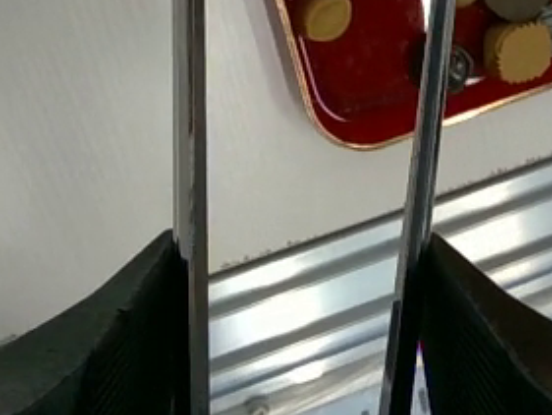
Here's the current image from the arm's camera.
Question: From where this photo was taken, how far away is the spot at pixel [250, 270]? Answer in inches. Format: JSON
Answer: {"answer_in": 14.7}

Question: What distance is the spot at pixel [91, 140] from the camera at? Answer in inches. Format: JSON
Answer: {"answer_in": 13.2}

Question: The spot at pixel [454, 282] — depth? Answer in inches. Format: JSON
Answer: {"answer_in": 4.5}

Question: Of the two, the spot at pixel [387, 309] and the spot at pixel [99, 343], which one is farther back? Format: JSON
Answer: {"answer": "spot at pixel [387, 309]"}

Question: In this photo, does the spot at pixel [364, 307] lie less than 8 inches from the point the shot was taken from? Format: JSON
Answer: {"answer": false}

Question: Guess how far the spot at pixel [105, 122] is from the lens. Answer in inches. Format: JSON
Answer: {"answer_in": 13.1}

